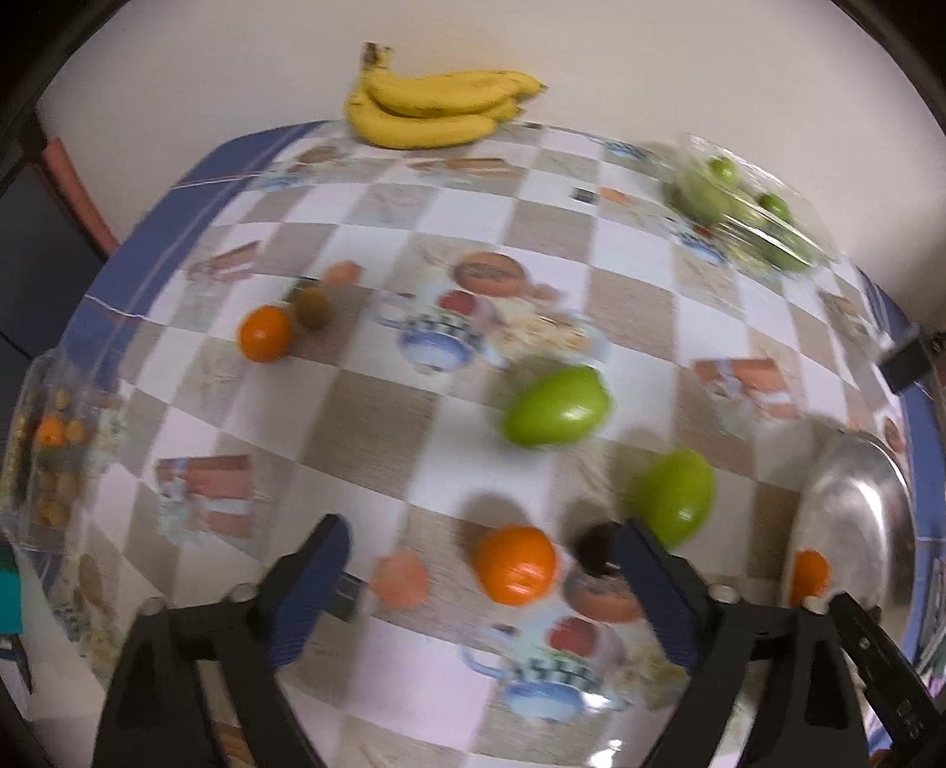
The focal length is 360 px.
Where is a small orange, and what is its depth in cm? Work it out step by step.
Pixel: (516, 566)
Opposite edges: (477, 581), (556, 548)
Apparent span = √((556 − 477)² + (581 − 548)²) = 86 px
True span ≈ 3.6 cm
Distance from the camera = focal length × true span / apparent span = 360 × 3.6 / 86 = 15.1 cm
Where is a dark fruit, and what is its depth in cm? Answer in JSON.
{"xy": [595, 547], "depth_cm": 15.2}
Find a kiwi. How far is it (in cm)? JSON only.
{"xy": [312, 308], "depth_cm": 20.3}
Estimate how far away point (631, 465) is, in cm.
18.6
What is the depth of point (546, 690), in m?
0.141
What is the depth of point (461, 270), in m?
0.234
